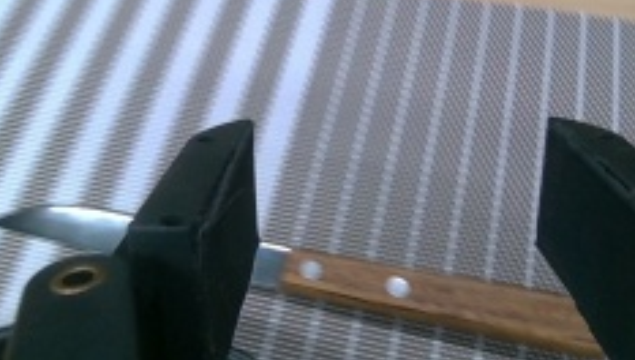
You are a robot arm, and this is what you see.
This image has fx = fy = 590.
Let me know the depth of the wooden-handled table knife @ [374, 287].
18.9 cm
what depth is the spot at pixel [312, 107] at
22.2 cm
what is distance of the spot at pixel [461, 39] to the camera
22.8 cm
Length of the straight line joining the spot at pixel [124, 88] and the wooden-handled table knife @ [374, 287]?
12.5 cm
How far apart are the spot at pixel [55, 165] and the spot at pixel [363, 186] in real space, point to point?
11.4 cm
I'd like the distance from the camera to the spot at pixel [55, 165].
22.4 cm
dist the spot at pixel [328, 140] to the spot at pixel [461, 39]?
6.8 cm
